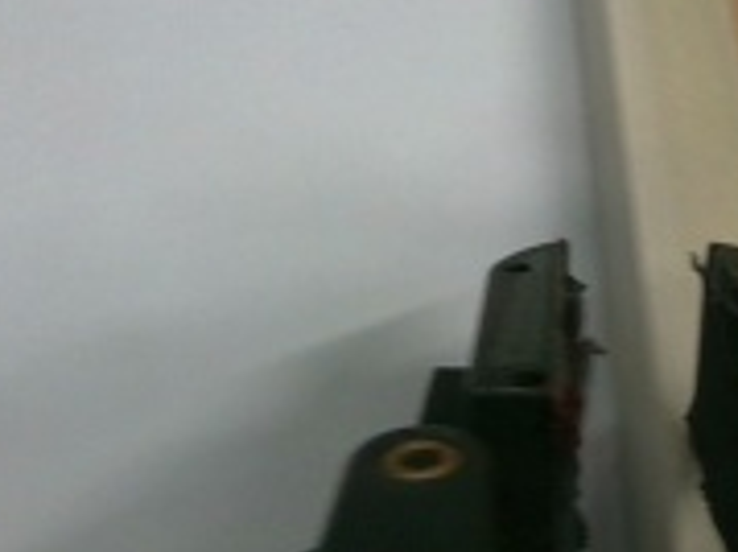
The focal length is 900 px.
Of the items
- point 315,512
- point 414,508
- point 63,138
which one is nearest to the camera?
point 414,508

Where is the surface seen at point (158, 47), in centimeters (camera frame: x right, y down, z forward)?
(-3.5, -3.9, 16.6)

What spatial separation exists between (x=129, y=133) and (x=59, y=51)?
2.1cm

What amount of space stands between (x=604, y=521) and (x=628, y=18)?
0.096m

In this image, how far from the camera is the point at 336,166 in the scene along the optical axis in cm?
15.5

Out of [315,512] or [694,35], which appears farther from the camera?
[694,35]

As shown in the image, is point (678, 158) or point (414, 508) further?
point (678, 158)

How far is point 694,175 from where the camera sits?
139mm

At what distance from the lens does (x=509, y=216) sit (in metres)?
0.146

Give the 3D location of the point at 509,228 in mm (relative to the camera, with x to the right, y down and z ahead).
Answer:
(23, -8, 145)

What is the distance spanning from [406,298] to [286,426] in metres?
0.027

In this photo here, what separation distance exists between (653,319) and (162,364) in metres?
0.071

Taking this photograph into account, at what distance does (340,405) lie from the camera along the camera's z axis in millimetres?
134

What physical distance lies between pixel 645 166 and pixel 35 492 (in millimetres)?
98

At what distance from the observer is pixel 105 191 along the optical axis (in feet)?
0.498

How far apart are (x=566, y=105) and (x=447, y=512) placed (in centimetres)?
11.3

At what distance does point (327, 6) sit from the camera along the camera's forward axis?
0.172 m

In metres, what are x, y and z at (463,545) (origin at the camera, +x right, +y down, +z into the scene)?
(0.007, 0.018, 0.060)

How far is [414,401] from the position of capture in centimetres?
13.5

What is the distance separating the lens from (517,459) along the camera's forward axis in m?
0.074

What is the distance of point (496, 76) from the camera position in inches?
6.48

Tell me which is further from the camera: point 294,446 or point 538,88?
point 538,88

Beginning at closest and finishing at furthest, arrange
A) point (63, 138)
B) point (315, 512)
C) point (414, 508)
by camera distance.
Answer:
point (414, 508)
point (315, 512)
point (63, 138)
